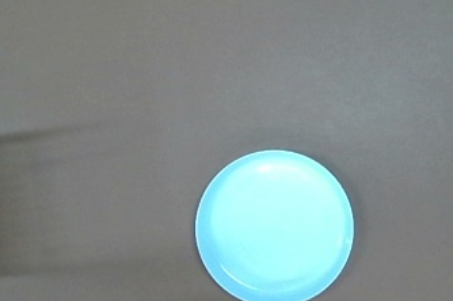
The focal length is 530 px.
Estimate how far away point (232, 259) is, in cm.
63.0
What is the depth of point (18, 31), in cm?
61.3
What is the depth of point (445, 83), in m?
0.601
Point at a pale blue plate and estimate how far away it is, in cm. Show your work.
Pixel: (274, 228)
Endpoints: (194, 229), (354, 229)
Apparent size = 354 - 194 = 160 px
Physical size ~ 18.6 cm
Distance = focal length * physical size / apparent size = 530 * 18.6 / 160 = 61.6 cm
